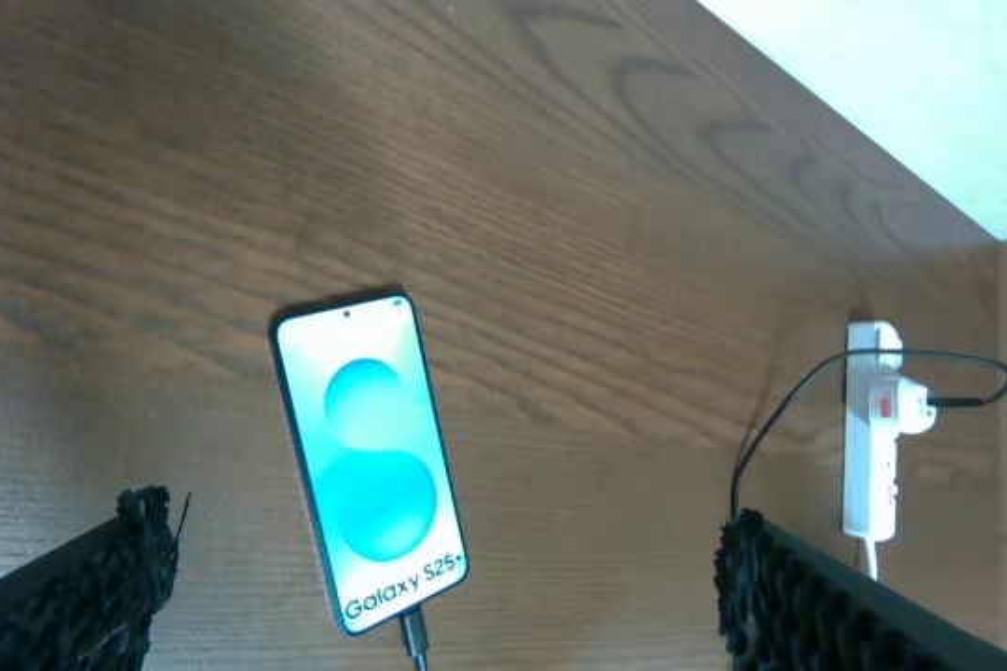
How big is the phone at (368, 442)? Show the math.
True size: about 15.8 cm
Endpoints: (337, 299), (406, 609)
Size in pixels = sqrt((406 - 337)^2 + (609 - 299)^2) = 318 px
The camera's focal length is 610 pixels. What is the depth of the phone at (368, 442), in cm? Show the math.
Distance = focal length * true size / size in pixels = 610 * 15.8 / 318 = 30.3 cm
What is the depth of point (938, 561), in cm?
68.3
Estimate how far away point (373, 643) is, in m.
0.302
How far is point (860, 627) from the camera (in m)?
0.068
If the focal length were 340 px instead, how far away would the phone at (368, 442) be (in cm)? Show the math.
Distance = focal length * true size / size in pixels = 340 * 15.8 / 318 = 16.9 cm
